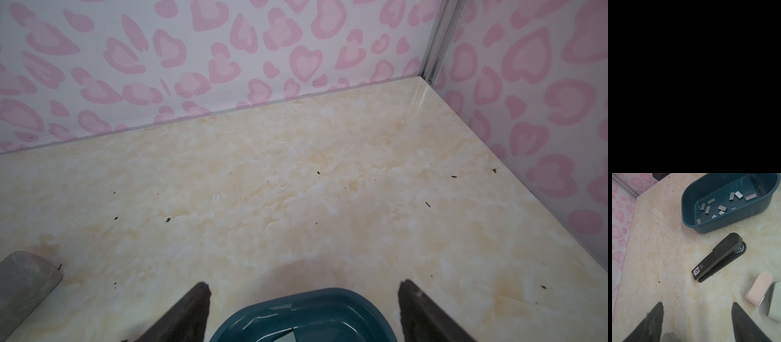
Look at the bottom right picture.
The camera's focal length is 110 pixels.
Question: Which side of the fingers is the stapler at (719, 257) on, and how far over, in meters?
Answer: right by 0.05 meters

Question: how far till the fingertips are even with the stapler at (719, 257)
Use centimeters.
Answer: 14 centimeters

